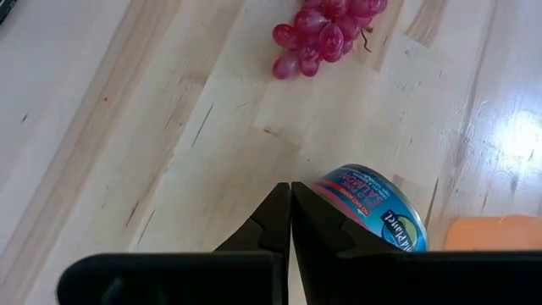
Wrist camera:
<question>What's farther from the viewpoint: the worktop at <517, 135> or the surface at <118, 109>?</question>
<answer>The worktop at <517, 135></answer>
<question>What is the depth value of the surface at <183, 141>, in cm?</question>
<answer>20.6 cm</answer>
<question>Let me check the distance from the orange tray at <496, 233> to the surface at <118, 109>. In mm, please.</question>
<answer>291 mm</answer>
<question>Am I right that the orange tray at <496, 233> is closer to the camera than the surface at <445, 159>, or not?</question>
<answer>Yes</answer>
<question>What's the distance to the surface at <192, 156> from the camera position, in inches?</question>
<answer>8.1 in</answer>
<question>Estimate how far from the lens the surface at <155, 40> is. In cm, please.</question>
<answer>20.9 cm</answer>
